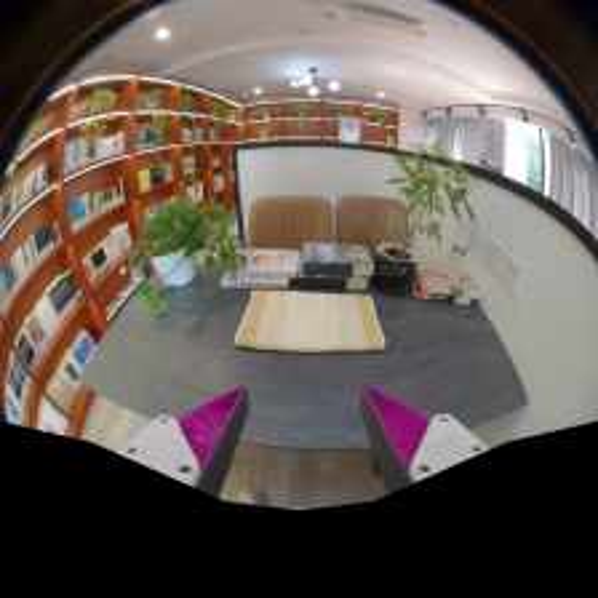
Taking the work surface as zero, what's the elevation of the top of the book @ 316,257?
about 8.6 centimeters

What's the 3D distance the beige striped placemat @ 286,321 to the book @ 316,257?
about 21.7 centimeters

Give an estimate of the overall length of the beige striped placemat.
about 33.7 centimeters

